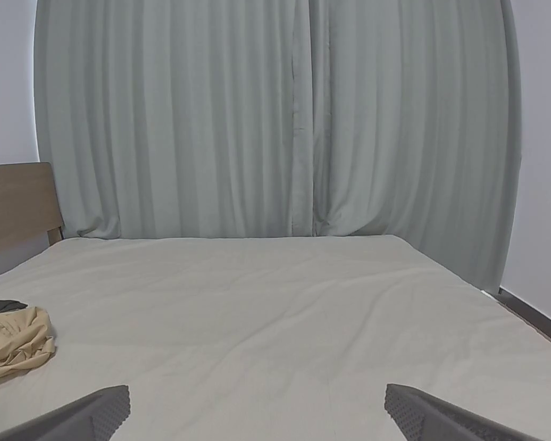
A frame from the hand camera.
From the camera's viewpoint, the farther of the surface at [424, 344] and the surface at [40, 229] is the surface at [40, 229].
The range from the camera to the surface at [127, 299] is 0.73 meters.
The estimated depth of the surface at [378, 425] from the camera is 0.34 meters.
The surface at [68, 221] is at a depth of 1.34 meters.
